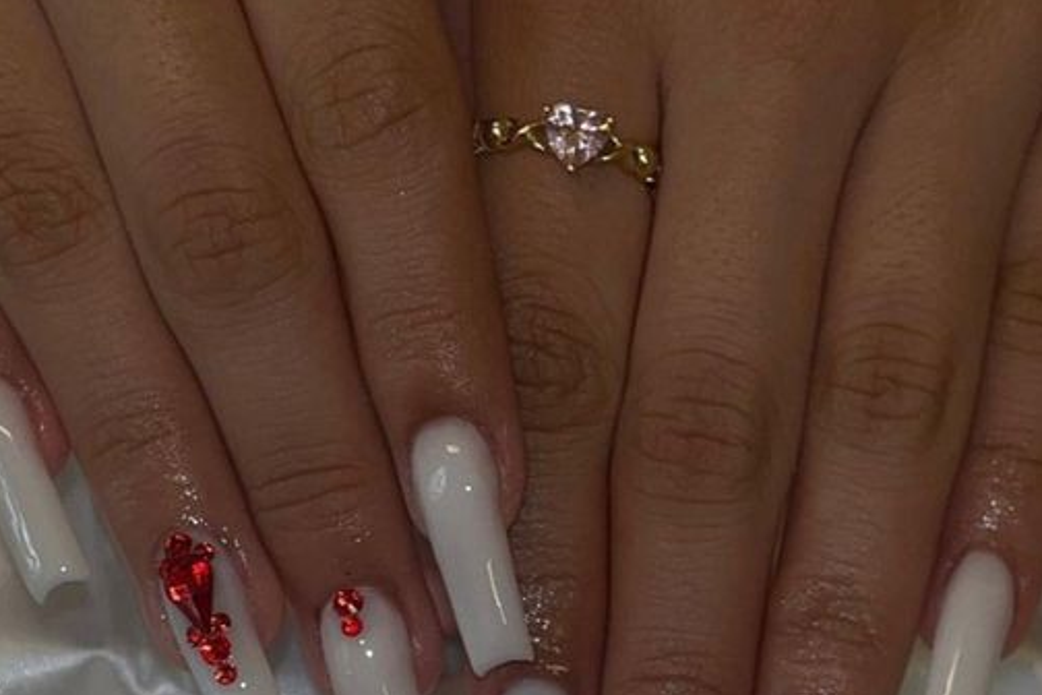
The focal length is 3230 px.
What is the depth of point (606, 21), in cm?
32.6
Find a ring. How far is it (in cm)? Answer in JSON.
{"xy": [571, 141], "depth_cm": 32.5}
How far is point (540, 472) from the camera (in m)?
0.318
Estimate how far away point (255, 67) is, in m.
0.314
